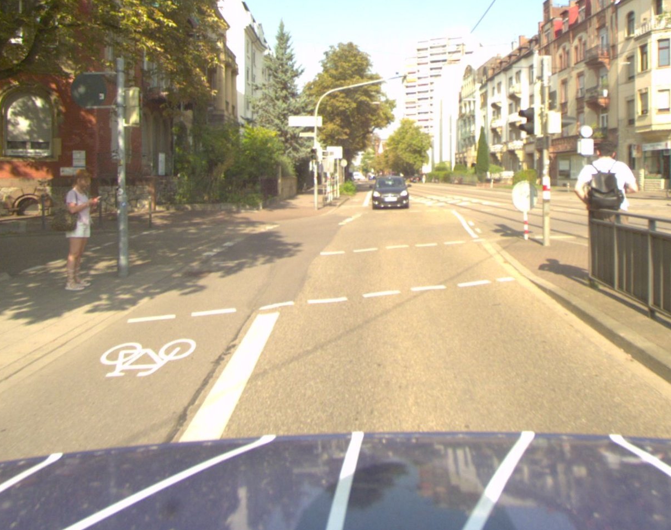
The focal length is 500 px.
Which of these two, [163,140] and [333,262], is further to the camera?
[163,140]

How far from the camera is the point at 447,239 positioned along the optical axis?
12.5m

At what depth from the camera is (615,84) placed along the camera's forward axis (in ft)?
126

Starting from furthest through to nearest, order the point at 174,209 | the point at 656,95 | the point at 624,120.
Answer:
the point at 624,120 > the point at 656,95 > the point at 174,209

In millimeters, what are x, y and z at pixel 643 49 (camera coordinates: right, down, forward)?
(22106, -15259, 32907)

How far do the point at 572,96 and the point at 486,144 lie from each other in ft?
49.1

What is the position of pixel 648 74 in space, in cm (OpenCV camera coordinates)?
(2193, -1323, 3244)

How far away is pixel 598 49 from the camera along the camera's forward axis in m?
40.6

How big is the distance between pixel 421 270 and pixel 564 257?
9.10 ft

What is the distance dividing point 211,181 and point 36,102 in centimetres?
776

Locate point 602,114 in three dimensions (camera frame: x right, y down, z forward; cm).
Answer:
(2342, -1316, 4135)

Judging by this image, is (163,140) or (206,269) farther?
(163,140)

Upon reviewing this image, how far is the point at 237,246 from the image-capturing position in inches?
481

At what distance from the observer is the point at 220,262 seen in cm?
1036

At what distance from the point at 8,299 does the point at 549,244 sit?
10056mm

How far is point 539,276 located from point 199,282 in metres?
5.52

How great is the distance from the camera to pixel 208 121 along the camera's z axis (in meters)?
27.0

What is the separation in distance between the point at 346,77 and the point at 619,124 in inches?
886

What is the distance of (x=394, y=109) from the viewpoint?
210ft

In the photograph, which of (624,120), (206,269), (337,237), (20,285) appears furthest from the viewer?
(624,120)

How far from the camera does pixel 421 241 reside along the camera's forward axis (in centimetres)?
1242

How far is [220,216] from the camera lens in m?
19.4

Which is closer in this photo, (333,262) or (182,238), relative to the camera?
(333,262)
